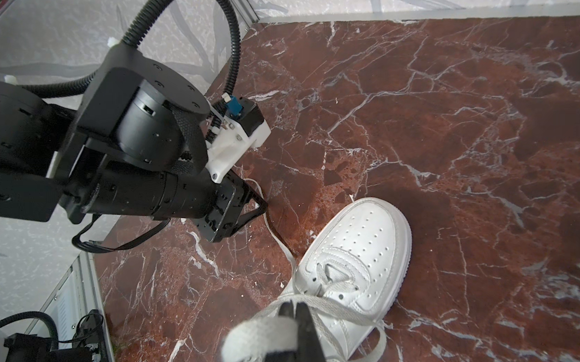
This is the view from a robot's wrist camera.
The nearer to the camera, of the point at (x=23, y=104) and the point at (x=531, y=329), is the point at (x=23, y=104).
The nearer to the camera, of the point at (x=551, y=194) and the point at (x=276, y=11), is the point at (x=551, y=194).
The nearer to the camera, of the point at (x=180, y=24) and the point at (x=370, y=88), is the point at (x=370, y=88).
The point at (x=351, y=85) sits 14.6 inches from the camera.
The point at (x=180, y=24) and the point at (x=276, y=11) are 9.6 inches apart.
